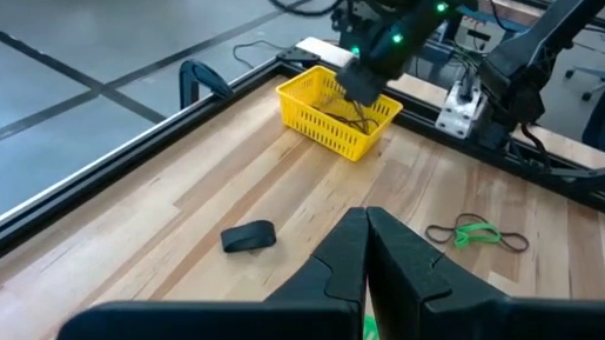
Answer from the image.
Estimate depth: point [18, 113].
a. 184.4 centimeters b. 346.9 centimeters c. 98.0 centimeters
a
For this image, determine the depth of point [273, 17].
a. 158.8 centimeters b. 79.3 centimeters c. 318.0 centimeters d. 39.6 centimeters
c
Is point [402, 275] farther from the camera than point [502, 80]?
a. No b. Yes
a
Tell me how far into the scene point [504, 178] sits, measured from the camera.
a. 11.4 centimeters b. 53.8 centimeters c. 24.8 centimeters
b
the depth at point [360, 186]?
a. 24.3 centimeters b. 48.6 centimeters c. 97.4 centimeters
b
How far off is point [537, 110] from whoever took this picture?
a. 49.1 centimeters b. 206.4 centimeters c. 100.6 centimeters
a
